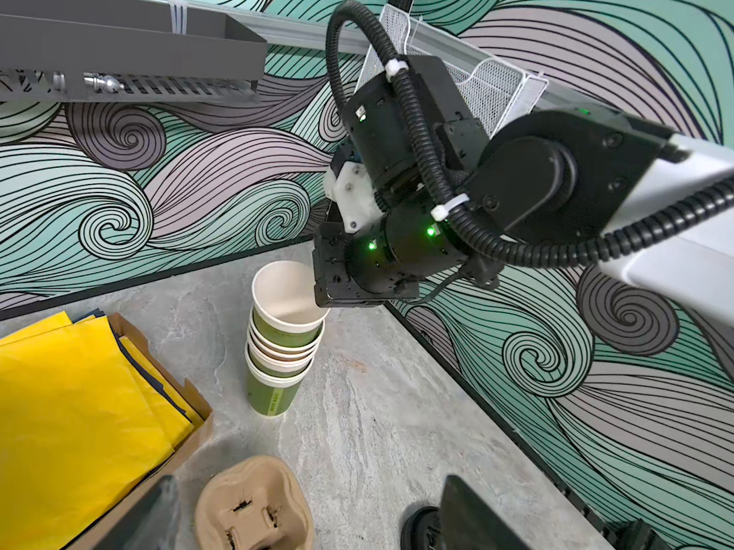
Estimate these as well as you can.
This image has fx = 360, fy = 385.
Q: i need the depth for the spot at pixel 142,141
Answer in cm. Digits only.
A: 49.4
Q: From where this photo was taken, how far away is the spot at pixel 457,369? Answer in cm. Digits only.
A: 75.5
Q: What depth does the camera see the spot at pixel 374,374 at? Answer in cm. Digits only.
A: 61.0
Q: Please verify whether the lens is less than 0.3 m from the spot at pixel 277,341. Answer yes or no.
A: No
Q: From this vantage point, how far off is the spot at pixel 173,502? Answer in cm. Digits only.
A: 7.9
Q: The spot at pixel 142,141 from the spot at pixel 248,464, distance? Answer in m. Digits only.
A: 0.452
